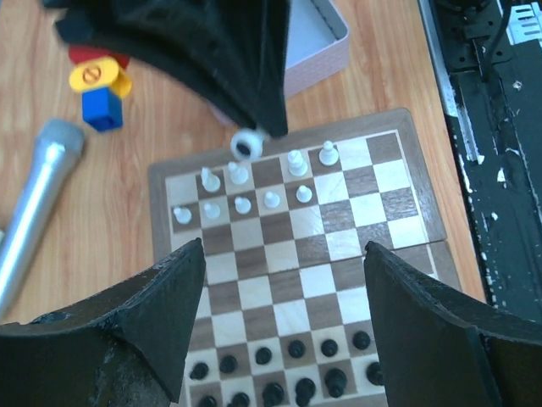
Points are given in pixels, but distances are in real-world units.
[request] How far apart, point to point, are the spot at 96,173 and the spot at 86,347?
[reply] 16.9 inches
[request] Looking at this photo, what's the depth of the spot at 448,209?
[reply] 14.5 inches
[request] What distance separates the spot at 193,378 from the camera?
[reply] 13.5 inches
[request] Is it the spot at 96,173 or the spot at 86,347 that's farther from the camera?
[reply] The spot at 96,173
